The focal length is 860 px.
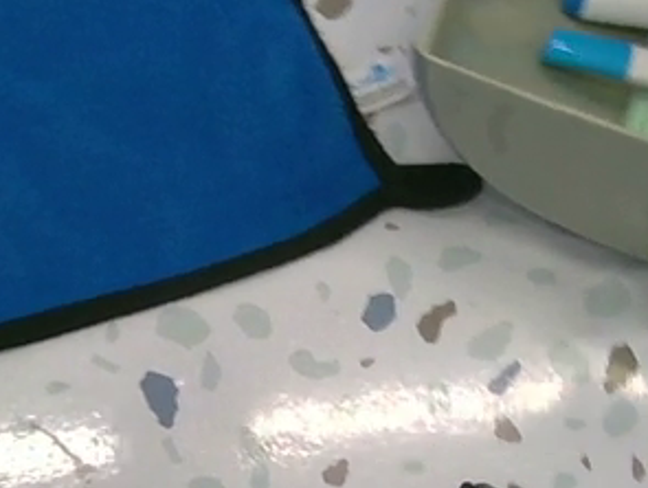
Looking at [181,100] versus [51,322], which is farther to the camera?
[181,100]

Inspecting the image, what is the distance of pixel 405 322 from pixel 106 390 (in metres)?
0.116

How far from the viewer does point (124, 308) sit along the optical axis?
31.6 centimetres

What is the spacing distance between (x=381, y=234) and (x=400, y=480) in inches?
3.77

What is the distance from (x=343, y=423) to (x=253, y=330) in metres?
0.048

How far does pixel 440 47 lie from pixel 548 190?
64 mm

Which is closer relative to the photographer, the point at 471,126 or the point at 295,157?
the point at 471,126

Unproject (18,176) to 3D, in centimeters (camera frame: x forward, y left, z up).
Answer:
(32.5, 11.7, 2.6)

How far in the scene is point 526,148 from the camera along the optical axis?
11.12 inches

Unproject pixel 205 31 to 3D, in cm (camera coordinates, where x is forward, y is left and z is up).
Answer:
(35.6, 4.9, 8.5)

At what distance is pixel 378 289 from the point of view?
33.5 centimetres

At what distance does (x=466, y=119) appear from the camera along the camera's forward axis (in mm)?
278

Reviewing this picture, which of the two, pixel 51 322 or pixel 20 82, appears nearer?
pixel 51 322

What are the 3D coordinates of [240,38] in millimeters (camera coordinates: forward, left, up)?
(357, 35, 82)

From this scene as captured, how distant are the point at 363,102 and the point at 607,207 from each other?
10.9 cm

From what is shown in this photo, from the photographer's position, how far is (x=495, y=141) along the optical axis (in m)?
0.284

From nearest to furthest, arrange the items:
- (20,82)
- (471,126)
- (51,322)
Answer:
(471,126) → (51,322) → (20,82)

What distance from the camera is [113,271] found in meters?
0.319

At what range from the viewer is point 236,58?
1.159 feet

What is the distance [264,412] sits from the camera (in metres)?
0.312

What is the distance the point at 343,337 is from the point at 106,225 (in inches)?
3.92

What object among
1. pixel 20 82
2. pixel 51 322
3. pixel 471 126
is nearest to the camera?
pixel 471 126

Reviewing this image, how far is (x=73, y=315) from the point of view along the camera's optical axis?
313 millimetres
